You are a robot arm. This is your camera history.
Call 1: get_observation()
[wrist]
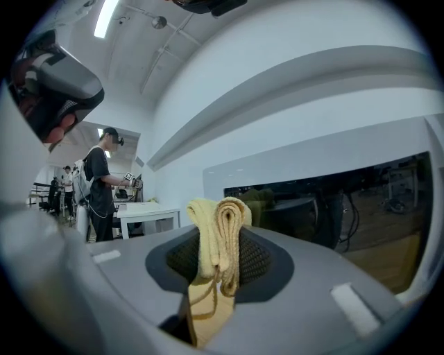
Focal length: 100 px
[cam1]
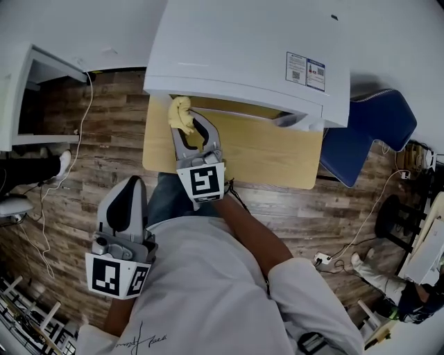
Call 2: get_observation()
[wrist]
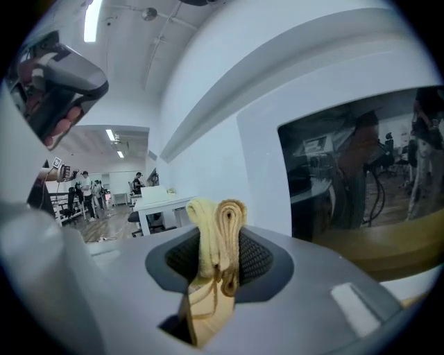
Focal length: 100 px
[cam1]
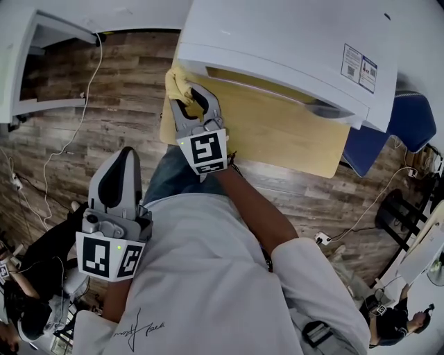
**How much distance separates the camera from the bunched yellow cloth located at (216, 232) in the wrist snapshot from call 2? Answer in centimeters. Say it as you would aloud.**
Eight centimetres.

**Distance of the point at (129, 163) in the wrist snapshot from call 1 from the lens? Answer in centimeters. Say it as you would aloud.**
Three hundred forty-five centimetres.

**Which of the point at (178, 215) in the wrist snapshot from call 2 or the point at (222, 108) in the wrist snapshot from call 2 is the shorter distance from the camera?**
The point at (222, 108) in the wrist snapshot from call 2.

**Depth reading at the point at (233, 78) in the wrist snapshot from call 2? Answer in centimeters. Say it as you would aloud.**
Fifty centimetres.

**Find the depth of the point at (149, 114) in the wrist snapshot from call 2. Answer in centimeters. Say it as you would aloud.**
One hundred seventy-seven centimetres.

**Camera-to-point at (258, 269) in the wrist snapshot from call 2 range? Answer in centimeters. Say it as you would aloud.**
Six centimetres.

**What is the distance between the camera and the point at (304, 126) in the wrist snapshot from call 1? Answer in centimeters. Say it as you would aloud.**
Forty centimetres.

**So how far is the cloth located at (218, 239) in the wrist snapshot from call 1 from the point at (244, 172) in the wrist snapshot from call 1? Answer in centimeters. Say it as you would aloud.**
Eight centimetres.

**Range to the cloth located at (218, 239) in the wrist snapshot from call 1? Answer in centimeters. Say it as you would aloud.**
Nine centimetres.

